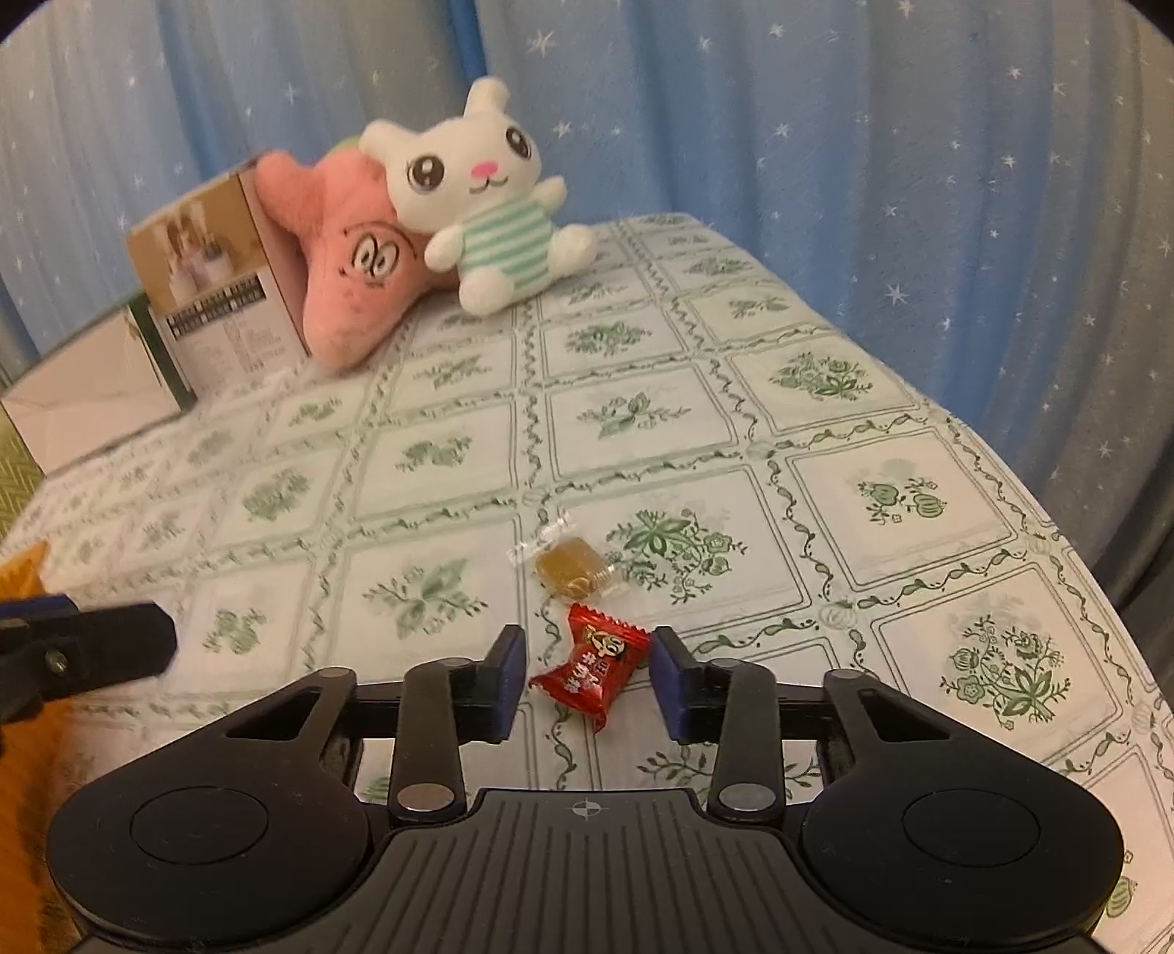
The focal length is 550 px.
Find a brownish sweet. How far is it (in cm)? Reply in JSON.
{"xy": [572, 571], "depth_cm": 19.9}
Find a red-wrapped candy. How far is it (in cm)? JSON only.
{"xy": [609, 647], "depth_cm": 16.9}
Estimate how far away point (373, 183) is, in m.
0.36
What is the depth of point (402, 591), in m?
0.22
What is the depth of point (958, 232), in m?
0.49
